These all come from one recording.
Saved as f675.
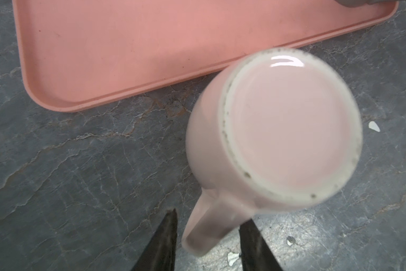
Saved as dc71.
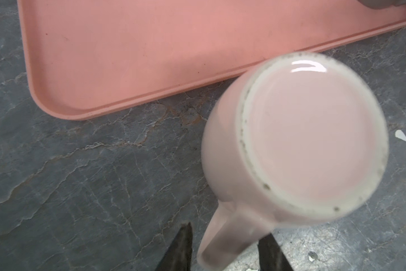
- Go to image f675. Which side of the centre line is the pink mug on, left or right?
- right
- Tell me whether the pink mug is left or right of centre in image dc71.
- right
